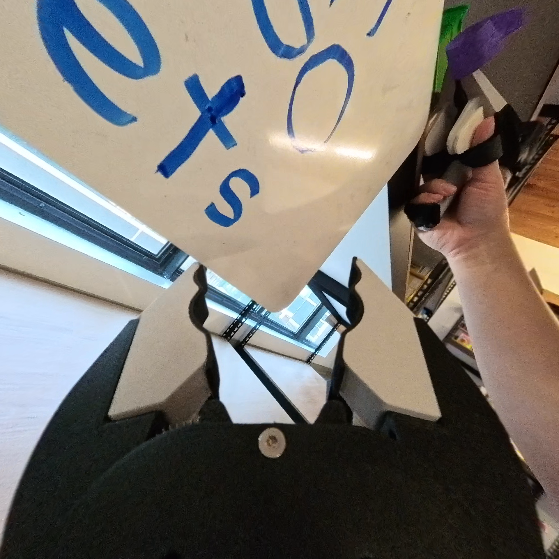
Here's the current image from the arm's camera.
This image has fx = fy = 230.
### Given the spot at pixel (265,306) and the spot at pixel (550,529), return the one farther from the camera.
the spot at pixel (550,529)

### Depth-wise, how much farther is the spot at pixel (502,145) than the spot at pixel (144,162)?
around 15.5 centimetres

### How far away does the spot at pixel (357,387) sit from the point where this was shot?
around 6.6 centimetres

